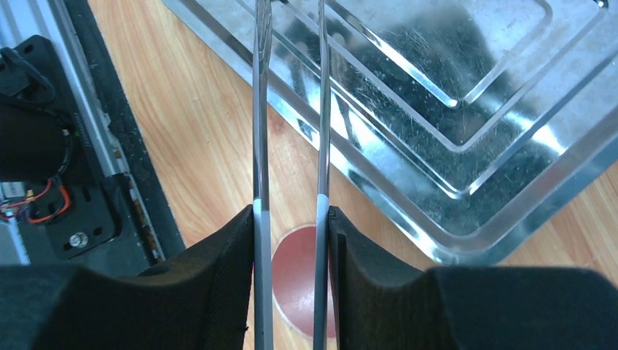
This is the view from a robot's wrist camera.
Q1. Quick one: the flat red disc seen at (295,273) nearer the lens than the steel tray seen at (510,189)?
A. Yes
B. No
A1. B.

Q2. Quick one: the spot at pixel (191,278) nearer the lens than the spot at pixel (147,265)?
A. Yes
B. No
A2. A.

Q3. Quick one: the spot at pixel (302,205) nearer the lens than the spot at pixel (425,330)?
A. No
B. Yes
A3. A.

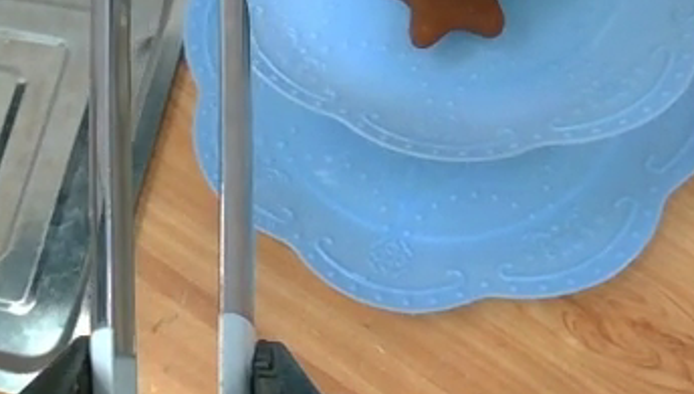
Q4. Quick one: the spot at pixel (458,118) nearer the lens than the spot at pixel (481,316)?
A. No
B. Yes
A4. B.

